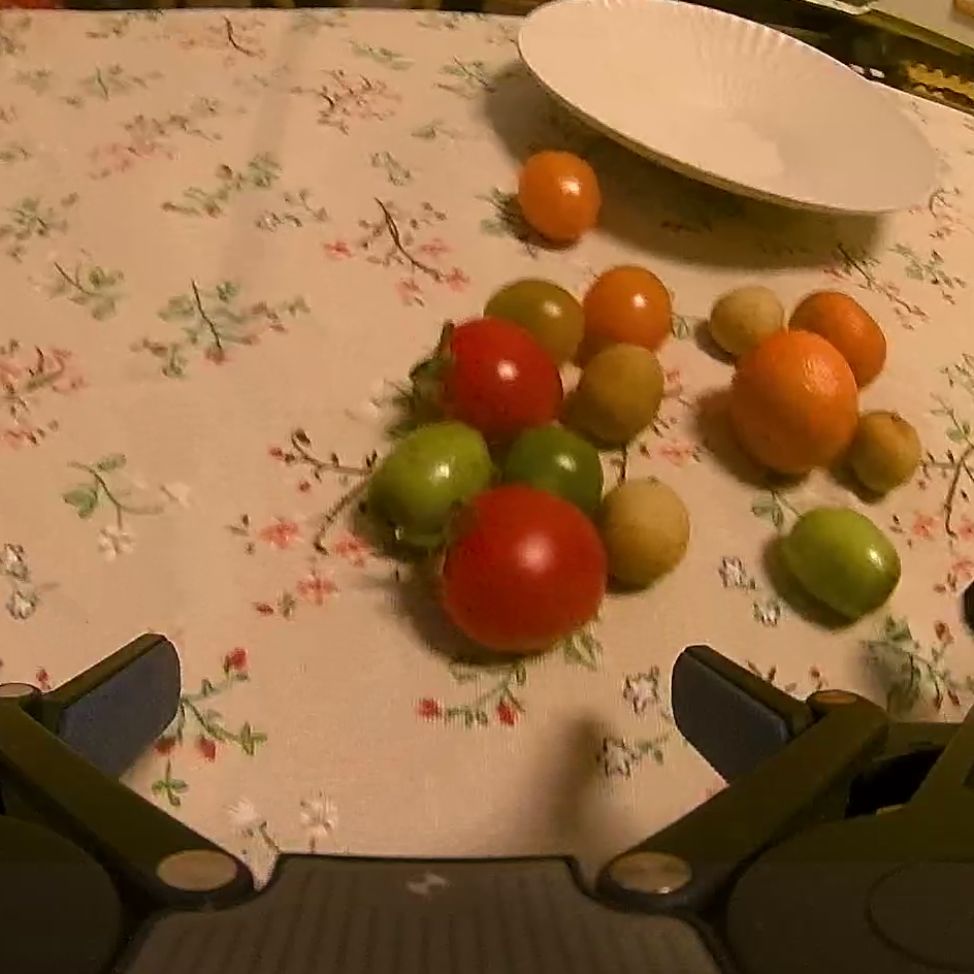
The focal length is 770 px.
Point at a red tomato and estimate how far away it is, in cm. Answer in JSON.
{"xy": [526, 567], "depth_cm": 16.6}
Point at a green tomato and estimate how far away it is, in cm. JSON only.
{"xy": [554, 460], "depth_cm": 19.5}
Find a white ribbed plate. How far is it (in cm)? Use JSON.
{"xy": [720, 97], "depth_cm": 35.8}
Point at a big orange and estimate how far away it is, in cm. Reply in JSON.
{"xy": [796, 386], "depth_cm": 20.1}
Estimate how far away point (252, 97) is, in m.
0.335
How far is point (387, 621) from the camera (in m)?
0.188
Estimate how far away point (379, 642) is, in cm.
18.4
